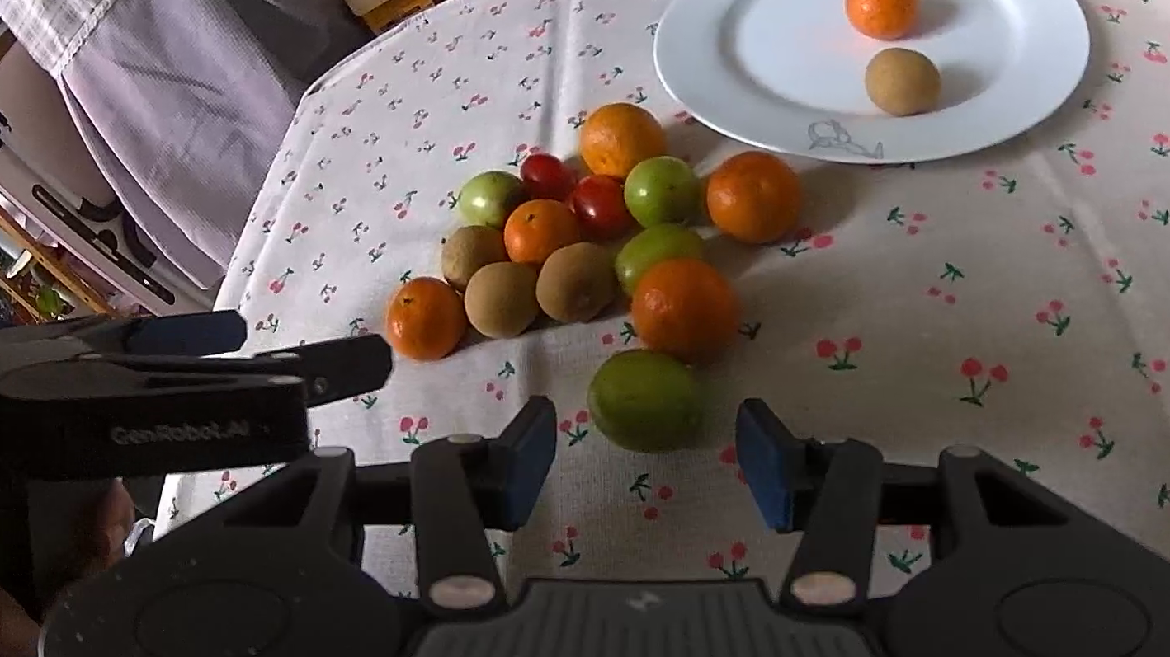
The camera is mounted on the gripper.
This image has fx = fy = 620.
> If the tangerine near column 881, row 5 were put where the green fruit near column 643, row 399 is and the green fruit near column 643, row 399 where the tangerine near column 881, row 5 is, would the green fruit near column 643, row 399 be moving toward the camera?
no
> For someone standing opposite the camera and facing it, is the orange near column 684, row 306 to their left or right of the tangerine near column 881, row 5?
right
